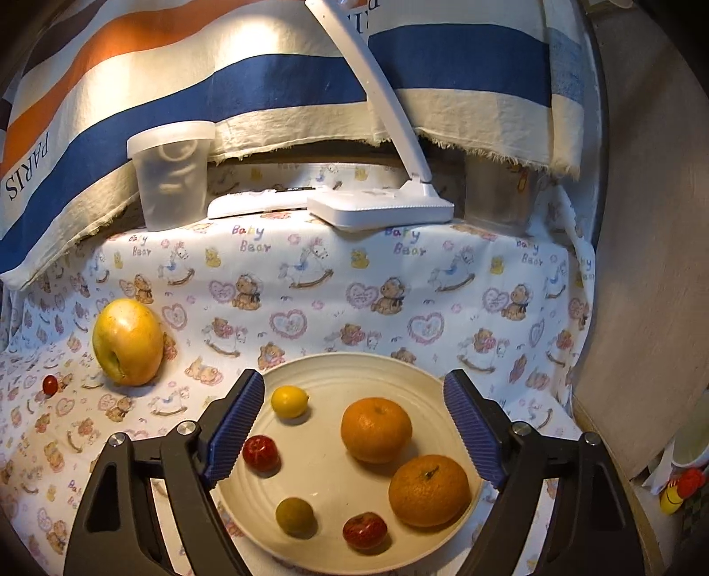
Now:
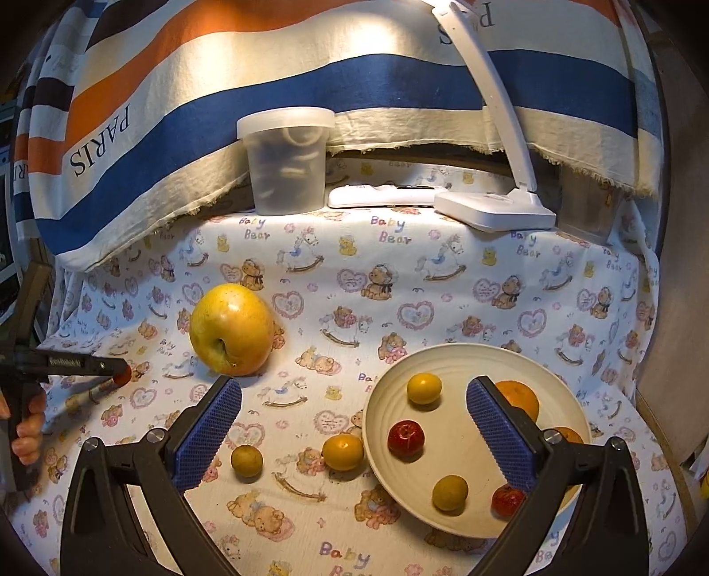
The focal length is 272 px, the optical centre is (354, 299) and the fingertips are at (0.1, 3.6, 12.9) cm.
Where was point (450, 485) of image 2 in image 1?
[286, 509]
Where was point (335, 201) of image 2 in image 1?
[211, 212]
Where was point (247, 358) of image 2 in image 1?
[134, 369]
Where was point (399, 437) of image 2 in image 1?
[249, 452]
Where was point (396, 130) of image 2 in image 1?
[272, 132]
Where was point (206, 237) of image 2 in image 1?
[106, 255]
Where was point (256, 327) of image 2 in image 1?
[138, 340]
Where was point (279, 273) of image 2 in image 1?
[163, 287]
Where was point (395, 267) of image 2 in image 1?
[259, 276]
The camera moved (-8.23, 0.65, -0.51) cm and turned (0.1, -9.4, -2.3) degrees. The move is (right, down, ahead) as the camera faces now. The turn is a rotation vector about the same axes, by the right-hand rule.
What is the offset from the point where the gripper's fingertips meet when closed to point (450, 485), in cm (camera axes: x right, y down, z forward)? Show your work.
In image 1: (286, 509)
Lens distortion: too large to triangulate
Depth by eye ~ 13.0 cm
Right of the camera ~ 5.8 cm
Down from the camera ~ 11.4 cm
From the fingertips = (right, down, depth) - fingertips = (5.8, 11.4, 13.0) - (0.1, 3.6, 12.9) = (5.7, 7.8, 0.1) cm
If I closed now, would that point be between the fingertips? no
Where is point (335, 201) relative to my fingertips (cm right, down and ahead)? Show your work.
In image 1: (211, 212)
Lens distortion: too large to triangulate
Depth by eye ~ 26.9 cm
Right of the camera ~ -2.0 cm
Down from the camera ~ -10.1 cm
From the fingertips = (right, down, depth) - fingertips = (-2.0, -10.1, 26.9) - (0.1, 3.6, 12.9) = (-2.1, -13.7, 14.0) cm
If I closed now, would that point be between the fingertips? no
